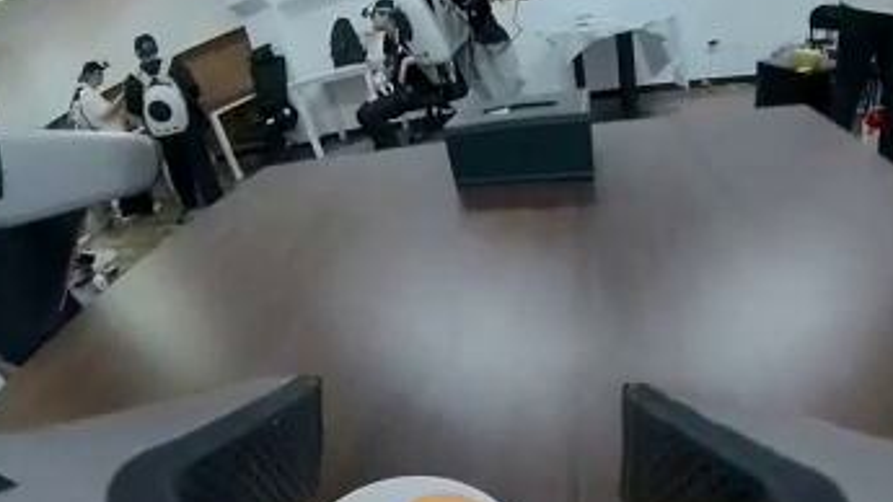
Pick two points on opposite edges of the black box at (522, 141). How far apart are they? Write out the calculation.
Real span ~ 19.4 cm
Endpoints: (449, 147), (591, 136)
Apparent span = sqrt((591 - 449)**2 + (147 - 136)**2) = 142 px
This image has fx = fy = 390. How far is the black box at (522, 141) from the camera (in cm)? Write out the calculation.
Depth = focal length * real span / apparent span = 390 * 19.4 / 142 = 53.3 cm
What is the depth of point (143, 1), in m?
3.053
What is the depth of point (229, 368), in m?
0.363
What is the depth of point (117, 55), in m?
3.307
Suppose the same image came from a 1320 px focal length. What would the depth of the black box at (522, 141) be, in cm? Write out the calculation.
Depth = focal length * real span / apparent span = 1320 * 19.4 / 142 = 180.3 cm
